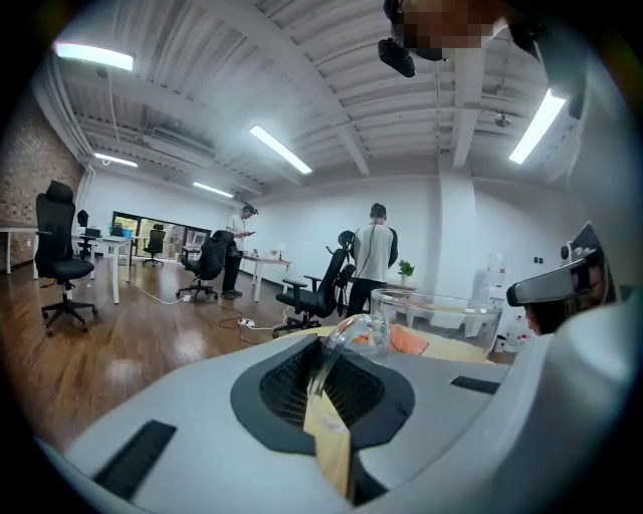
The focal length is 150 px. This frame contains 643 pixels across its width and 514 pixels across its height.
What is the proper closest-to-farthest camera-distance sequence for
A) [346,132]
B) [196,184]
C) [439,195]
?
[346,132], [439,195], [196,184]

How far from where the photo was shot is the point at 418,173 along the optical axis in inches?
84.85

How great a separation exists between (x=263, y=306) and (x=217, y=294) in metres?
0.804

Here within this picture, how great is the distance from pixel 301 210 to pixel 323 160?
4.035 ft

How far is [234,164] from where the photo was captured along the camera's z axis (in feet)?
10.476

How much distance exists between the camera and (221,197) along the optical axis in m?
4.199

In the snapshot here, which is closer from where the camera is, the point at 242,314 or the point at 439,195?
the point at 242,314

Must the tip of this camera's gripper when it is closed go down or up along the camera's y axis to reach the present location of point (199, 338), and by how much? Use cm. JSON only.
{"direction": "down", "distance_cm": 72.6}

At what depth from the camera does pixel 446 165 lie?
1809 mm

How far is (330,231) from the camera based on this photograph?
307.9 cm

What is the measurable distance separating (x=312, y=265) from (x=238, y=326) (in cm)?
198.4

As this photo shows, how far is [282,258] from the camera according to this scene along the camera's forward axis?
372.0 cm

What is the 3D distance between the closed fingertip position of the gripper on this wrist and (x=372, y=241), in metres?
1.384

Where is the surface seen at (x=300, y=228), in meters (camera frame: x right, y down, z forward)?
(-0.466, -0.647, 3.492)

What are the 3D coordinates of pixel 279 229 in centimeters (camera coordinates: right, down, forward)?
(-107.3, -69.8, 386.7)

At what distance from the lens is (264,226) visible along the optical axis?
4.207 m

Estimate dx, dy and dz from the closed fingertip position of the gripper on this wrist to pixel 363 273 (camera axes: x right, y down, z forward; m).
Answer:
(0.397, 0.115, 1.309)

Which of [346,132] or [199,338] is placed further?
[346,132]

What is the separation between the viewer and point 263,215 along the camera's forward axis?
428.9cm

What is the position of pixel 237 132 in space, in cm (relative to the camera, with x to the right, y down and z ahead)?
(-142.8, -213.5, 198.1)

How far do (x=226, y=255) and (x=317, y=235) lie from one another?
1841 mm

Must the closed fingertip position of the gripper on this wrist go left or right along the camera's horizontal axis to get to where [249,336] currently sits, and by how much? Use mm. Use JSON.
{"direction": "left", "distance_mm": 744}

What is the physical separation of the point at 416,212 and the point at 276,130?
2.722m

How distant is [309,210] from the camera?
133.51 inches

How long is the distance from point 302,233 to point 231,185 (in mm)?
3159

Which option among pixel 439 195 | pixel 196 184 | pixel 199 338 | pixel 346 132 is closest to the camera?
pixel 199 338

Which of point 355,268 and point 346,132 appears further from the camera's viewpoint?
point 346,132
